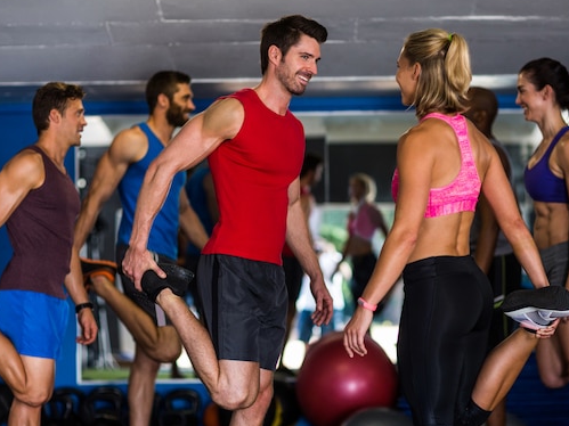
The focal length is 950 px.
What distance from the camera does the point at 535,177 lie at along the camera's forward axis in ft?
13.8

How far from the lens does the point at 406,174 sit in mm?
3025

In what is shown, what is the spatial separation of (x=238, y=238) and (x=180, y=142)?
0.40 metres

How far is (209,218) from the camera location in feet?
21.0

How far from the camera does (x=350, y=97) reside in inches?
247

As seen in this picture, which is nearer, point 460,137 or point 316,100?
point 460,137

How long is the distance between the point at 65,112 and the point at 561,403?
11.3 ft

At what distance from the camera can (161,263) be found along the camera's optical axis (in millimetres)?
3299

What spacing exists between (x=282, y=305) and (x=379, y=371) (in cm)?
221

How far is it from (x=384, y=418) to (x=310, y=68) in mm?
2493

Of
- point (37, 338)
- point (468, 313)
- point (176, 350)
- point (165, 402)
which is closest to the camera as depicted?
point (468, 313)

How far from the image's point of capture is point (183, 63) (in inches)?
217

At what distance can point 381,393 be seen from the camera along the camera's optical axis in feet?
18.3

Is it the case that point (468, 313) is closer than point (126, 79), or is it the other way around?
point (468, 313)

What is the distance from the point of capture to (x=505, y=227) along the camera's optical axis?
10.9 feet

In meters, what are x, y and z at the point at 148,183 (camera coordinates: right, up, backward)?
(-0.47, 0.10, -3.34)

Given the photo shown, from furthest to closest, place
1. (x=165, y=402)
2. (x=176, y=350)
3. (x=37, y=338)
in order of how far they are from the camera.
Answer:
(x=165, y=402) → (x=176, y=350) → (x=37, y=338)

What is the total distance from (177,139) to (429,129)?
2.94 ft

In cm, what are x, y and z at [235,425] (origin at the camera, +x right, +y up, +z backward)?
(-18, -79, -354)

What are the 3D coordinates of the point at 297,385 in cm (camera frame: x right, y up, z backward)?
(8, -105, -578)

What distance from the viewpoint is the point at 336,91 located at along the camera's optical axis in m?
6.05

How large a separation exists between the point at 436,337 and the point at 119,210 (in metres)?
4.12

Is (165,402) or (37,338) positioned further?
(165,402)
